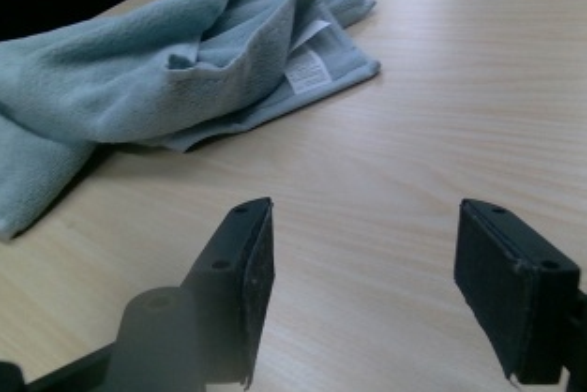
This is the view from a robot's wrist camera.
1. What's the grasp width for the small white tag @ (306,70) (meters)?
0.031 meters
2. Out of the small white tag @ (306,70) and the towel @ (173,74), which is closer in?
the towel
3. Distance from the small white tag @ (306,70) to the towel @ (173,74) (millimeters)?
101 millimeters
